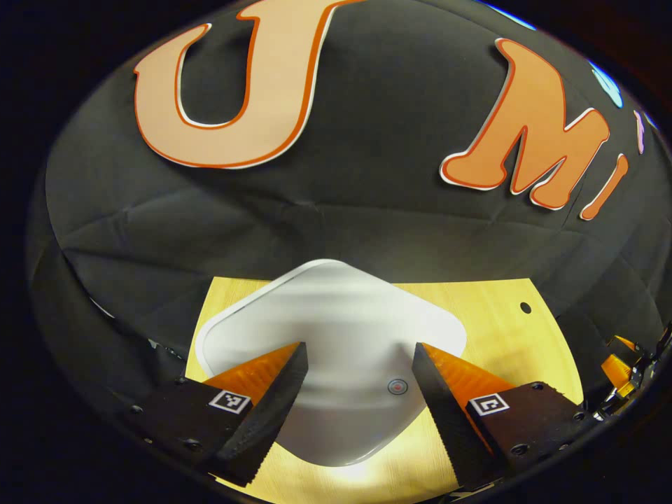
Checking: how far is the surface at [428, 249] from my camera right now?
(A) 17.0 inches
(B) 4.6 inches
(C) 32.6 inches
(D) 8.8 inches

A

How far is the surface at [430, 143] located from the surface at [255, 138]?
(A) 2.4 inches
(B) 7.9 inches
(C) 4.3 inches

B

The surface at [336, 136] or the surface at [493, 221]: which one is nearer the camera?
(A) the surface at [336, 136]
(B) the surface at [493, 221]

A

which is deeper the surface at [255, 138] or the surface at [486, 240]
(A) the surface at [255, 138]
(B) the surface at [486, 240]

B

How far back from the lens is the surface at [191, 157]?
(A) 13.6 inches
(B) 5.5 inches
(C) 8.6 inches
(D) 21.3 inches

C

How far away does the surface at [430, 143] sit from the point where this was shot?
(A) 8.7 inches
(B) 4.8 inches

A

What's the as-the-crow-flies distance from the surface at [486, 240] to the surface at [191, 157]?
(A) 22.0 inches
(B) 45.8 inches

A

